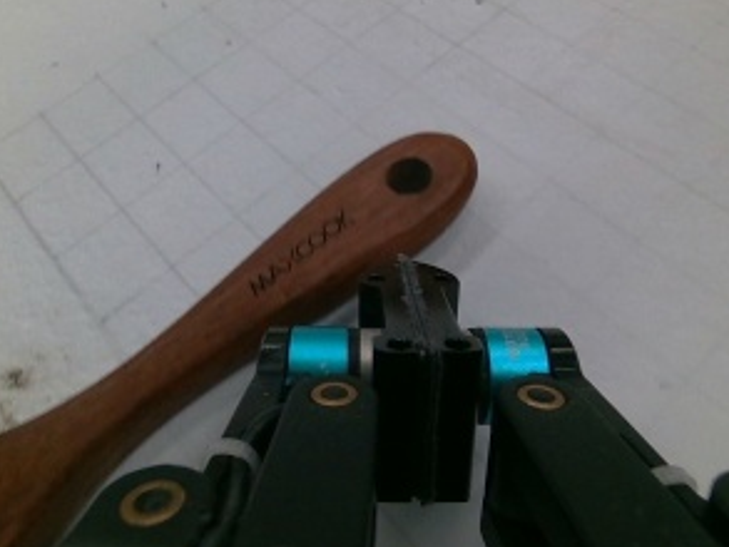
Q1. What is the depth value of pixel <471, 95>? No need to be exact.
A1. 15 centimeters

Q2. Can you tell how far pixel <371, 346> is from the camera? No need to be exact.
A2. 8 centimeters

Q3. Depth reading at the wooden spoon at pixel <197, 346>? No need to be exact.
A3. 9 centimeters

Q4. which is deeper pixel <720, 41> or pixel <690, 269>
A4. pixel <720, 41>

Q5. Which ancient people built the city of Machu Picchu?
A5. Machu Picchu was built by the Inca in the 15th century.

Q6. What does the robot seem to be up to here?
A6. Possibly reaching for a kitchen utensil

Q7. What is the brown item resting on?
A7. It is lying on a white surface marked with faint grid lines.

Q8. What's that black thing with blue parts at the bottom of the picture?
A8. A robot gripper

